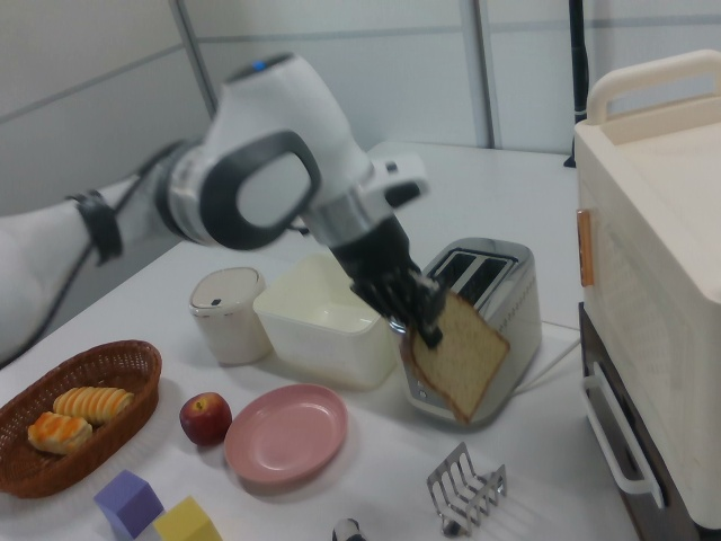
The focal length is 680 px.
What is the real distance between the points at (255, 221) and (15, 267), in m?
0.180
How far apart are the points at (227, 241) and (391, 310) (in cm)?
23.5
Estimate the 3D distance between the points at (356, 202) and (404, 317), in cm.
17.7
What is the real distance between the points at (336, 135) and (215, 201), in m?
0.128
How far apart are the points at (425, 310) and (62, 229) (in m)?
0.353
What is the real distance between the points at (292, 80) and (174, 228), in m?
0.172
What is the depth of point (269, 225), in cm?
56.9
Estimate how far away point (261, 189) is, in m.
0.558
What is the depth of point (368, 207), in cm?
63.7
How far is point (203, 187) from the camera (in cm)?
55.2
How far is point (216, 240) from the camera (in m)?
0.570
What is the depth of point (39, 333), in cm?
50.0
